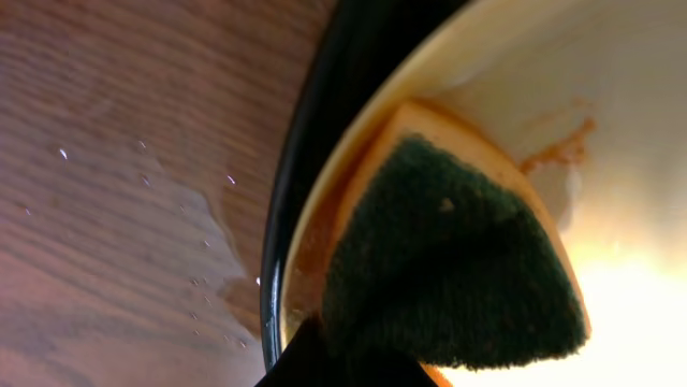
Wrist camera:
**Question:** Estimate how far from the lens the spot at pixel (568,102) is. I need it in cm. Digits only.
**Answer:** 7.9

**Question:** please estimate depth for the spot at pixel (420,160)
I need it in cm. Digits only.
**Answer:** 6.6

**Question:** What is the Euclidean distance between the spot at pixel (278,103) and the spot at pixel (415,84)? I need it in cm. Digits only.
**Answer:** 3.4

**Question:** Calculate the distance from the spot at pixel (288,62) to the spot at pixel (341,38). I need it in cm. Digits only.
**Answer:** 1.4

